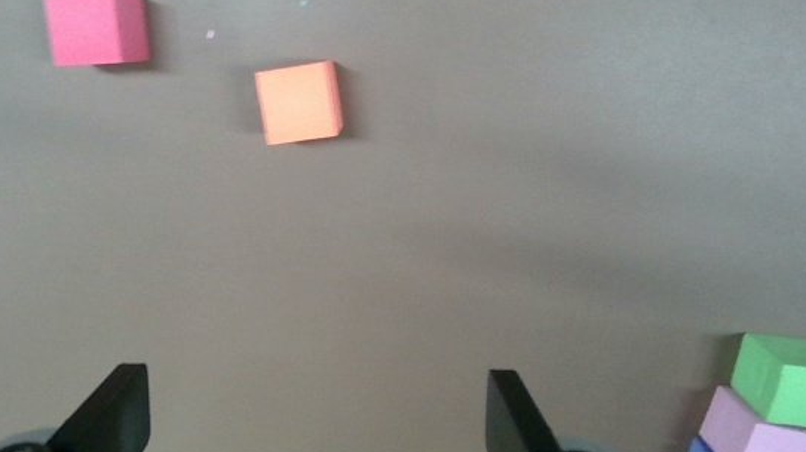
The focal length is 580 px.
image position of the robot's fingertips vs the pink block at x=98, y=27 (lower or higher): lower
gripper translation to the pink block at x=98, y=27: left: 206mm, up: 164mm, forward: 333mm
